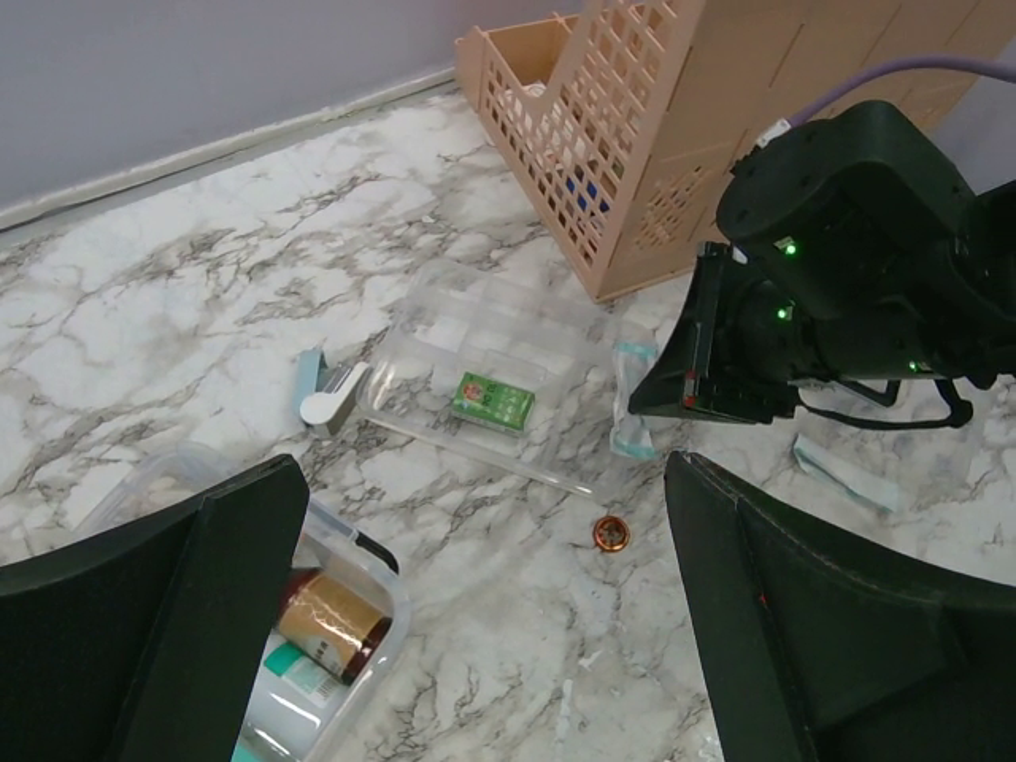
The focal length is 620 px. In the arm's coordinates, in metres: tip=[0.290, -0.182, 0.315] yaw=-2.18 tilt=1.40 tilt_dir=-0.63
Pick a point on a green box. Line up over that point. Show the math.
Green box: at (499, 405)
Going straight down, the gripper lands at: (451, 644)
Gap right in the image ≈ 0.028 m
Gap up in the image ≈ 0.164 m
Image right, in the arm's axes = (cos(yaw), sin(yaw)) = (cos(-2.18), sin(-2.18)) = (-0.572, -0.820)
Image up, in the arm's axes = (-sin(yaw), cos(yaw)) = (0.820, -0.572)
Move = gap right * image right + gap up * image up = 0.028 * (-0.572, -0.820) + 0.164 * (0.820, -0.572) = (0.118, -0.117) m
Goal = tip + move = (0.290, -0.182) + (0.118, -0.117) = (0.408, -0.299) m
Length of the move = sqrt(0.118^2 + (-0.117)^2) = 0.166 m
Lined up already (within 0.02 m)? 0.166 >= 0.02, so no
